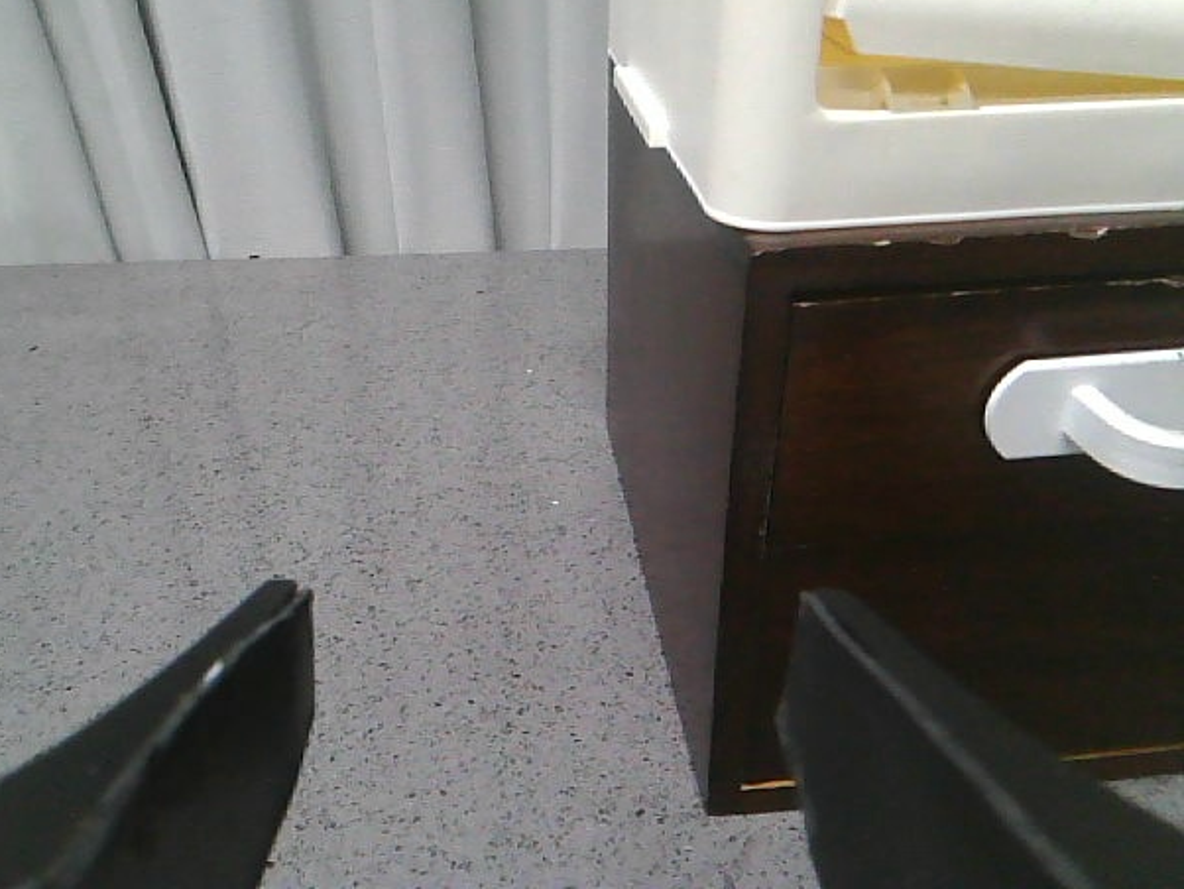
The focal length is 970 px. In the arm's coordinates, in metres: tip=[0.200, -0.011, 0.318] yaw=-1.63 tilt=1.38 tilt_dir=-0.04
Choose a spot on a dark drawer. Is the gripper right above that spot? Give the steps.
Dark drawer: at (948, 457)
Spot straight below the gripper: below the image
Gap right in the image ≈ 0.106 m
Gap up in the image ≈ 0.134 m
Image right, in the arm's axes = (cos(yaw), sin(yaw)) = (cos(-1.63), sin(-1.63)) = (-0.059, -0.998)
Image up, in the arm's axes = (-sin(yaw), cos(yaw)) = (0.998, -0.059)
Move = gap right × image right + gap up × image up = 0.106 × (-0.059, -0.998) + 0.134 × (0.998, -0.059) = (0.127, -0.114) m
Goal = tip + move = (0.200, -0.011) + (0.127, -0.114) = (0.327, -0.125) m
Length of the move = √(0.127² + (-0.114)²) = 0.171 m
Lined up (within 0.02 m)? 0.171 ≥ 0.02, so no
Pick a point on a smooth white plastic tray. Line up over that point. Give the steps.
Smooth white plastic tray: at (771, 122)
Spot straight below the gripper: below the image
Gap right in the image ≈ 0.052 m
Gap up in the image ≈ 0.146 m
Image right, in the arm's axes = (cos(yaw), sin(yaw)) = (cos(-1.63), sin(-1.63)) = (-0.059, -0.998)
Image up, in the arm's axes = (-sin(yaw), cos(yaw)) = (0.998, -0.059)
Move = gap right × image right + gap up × image up = 0.052 × (-0.059, -0.998) + 0.146 × (0.998, -0.059) = (0.143, -0.061) m
Goal = tip + move = (0.200, -0.011) + (0.143, -0.061) = (0.343, -0.072) m
Length of the move = √(0.143² + (-0.061)²) = 0.155 m
Already lined up (within 0.02 m)? 0.155 ≥ 0.02, so no
